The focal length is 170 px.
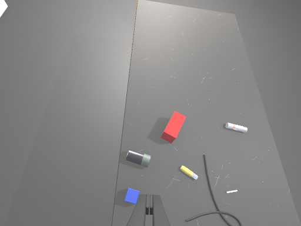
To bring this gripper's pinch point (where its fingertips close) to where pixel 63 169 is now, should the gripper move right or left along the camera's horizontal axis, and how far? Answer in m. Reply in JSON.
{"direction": "left", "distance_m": 0.536}

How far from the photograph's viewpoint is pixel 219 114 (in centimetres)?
57.5

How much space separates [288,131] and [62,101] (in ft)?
5.92

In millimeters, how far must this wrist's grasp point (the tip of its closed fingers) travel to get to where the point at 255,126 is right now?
559

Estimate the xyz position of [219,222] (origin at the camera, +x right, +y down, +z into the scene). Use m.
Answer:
(0.178, 0.279, 0.429)

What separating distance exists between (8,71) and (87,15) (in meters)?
0.91

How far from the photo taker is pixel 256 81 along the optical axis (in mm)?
1599

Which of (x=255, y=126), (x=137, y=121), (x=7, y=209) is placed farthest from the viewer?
(x=7, y=209)

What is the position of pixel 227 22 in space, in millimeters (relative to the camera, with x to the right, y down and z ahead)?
(376, -442, 824)

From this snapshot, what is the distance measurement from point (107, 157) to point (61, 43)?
110.5cm

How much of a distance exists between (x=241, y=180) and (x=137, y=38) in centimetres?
62.9

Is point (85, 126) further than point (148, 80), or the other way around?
point (85, 126)

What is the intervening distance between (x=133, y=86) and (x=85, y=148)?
0.73 metres

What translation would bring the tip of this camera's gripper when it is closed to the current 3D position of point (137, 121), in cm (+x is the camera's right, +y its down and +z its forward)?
(-3.9, -4.6, 38.1)

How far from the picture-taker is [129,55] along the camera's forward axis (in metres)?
1.53

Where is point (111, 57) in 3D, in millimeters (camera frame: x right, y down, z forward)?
(-353, -494, 1494)

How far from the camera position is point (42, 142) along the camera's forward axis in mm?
1096

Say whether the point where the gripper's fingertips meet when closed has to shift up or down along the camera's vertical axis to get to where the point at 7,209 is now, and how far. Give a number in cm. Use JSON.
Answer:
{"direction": "down", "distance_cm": 45.2}

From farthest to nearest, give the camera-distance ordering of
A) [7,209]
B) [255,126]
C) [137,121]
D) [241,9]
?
[241,9] > [7,209] > [255,126] > [137,121]

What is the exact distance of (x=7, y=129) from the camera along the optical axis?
3.621 feet

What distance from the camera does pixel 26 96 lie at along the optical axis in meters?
1.22

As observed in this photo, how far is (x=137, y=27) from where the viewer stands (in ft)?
2.37

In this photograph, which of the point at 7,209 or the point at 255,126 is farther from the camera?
the point at 7,209

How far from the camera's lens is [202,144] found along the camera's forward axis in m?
0.52

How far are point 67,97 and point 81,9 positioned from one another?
41.96 inches

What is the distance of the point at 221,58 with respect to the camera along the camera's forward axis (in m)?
0.70
